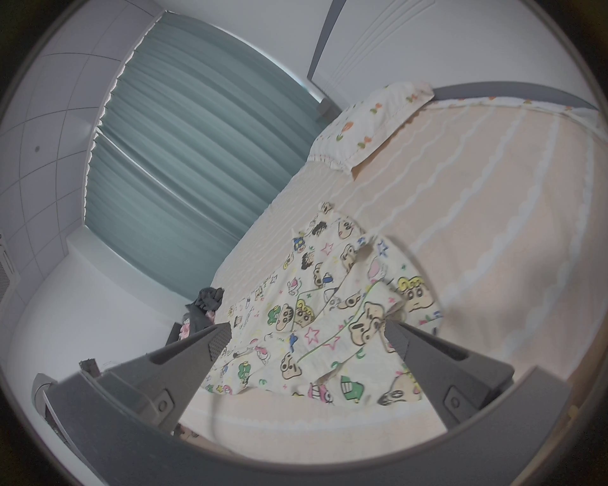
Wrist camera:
Distance of point (278, 260) from the lens (mm)? Answer in a sentence. By my estimate, point (278, 260) is 516 mm from the camera.
From the camera, how far is point (336, 111) (mm)? Answer in a sentence. From the lens, point (336, 111) is about 1030 mm away.
I'm wondering how far point (336, 111) is from point (360, 314). Use mm. Answer in a sentence. Point (336, 111) lies at a distance from point (360, 314) of about 1394 mm.
Is distance camera to point (310, 260) smaller than 200 mm? Write 1 for yes and 0 for no. 0
Point (288, 161) vs point (360, 314), which is nearer the lens? Answer in a sentence. Between point (288, 161) and point (360, 314), the one that comes first in depth is point (360, 314).
What is the direct line distance between point (288, 161) and point (304, 362) (mm)? Answer in a sentence. The distance separating point (288, 161) and point (304, 362) is roughly 1627 mm.
I need to know which of point (263, 375) and point (304, 362) is farther from the camera. Answer in a sentence. Of point (263, 375) and point (304, 362), the more distant from the viewpoint is point (263, 375).
